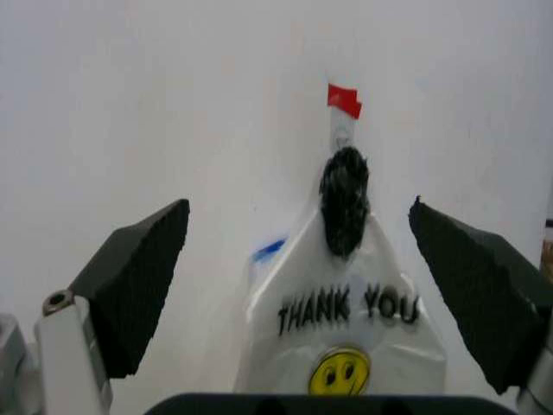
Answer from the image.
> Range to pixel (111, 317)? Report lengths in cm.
7.4 cm
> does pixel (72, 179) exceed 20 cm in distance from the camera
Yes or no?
yes
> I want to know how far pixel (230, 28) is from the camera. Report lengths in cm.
37.2 cm
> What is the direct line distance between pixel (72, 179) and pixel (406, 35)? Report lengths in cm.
50.6 cm
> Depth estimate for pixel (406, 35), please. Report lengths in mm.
452 mm
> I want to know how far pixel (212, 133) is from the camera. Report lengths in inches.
14.8 in
